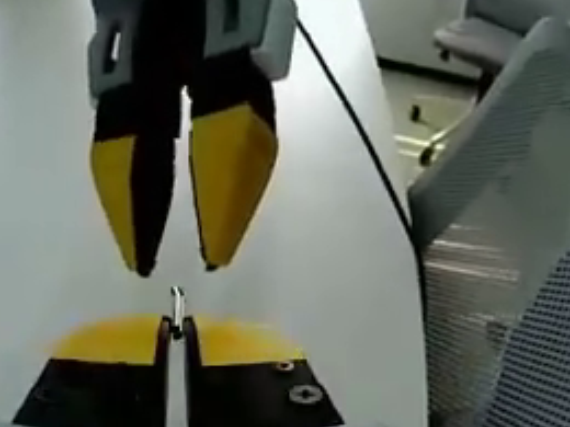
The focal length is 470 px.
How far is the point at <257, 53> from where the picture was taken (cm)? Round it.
Roughly 15 centimetres.
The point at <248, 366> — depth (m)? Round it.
I'd say 0.09 metres.
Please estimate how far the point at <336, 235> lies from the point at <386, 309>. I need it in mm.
64 millimetres or so.
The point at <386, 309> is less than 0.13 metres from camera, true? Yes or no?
No
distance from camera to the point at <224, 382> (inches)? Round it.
Close to 3 inches.
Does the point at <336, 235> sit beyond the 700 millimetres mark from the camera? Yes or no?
No
